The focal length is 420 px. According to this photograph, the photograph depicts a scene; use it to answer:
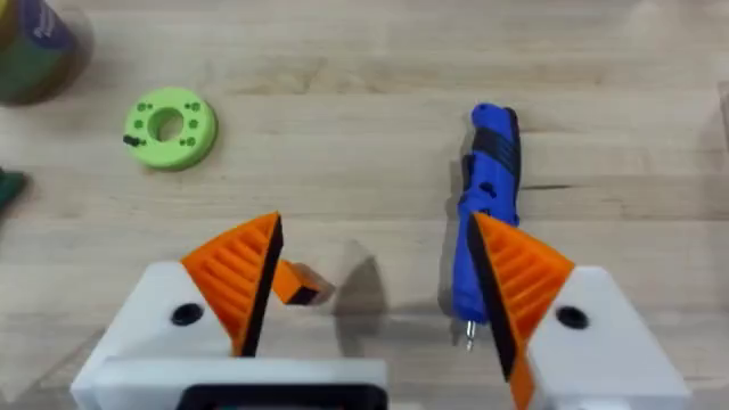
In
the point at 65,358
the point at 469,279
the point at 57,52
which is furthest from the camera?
the point at 57,52

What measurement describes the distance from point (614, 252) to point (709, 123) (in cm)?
17.1

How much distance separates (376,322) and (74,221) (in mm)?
321

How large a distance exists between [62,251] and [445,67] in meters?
0.435

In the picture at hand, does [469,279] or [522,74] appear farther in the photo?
[522,74]

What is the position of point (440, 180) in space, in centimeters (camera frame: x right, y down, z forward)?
(7.1, -1.8, 41.6)

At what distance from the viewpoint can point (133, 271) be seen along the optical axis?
406mm

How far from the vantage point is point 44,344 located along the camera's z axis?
39.3 centimetres

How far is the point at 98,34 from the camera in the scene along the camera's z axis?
478 millimetres

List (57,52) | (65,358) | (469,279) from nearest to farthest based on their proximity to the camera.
1. (469,279)
2. (65,358)
3. (57,52)

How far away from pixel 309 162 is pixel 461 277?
19.0cm

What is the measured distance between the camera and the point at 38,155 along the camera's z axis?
44.3cm

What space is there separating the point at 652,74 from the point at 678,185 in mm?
121

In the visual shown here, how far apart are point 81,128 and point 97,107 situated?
1.09 inches

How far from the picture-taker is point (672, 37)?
44.4cm

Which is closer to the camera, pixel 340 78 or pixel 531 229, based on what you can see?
pixel 531 229

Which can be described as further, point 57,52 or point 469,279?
point 57,52

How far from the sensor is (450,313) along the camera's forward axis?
1.257 feet

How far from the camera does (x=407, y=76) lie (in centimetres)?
44.6

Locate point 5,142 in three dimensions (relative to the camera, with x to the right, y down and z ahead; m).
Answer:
(-0.392, -0.060, 0.448)

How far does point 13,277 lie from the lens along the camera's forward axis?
16.16 inches

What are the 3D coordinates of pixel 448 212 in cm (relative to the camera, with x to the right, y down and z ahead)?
(7.7, 1.3, 40.7)

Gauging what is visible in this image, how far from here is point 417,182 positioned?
0.416 meters
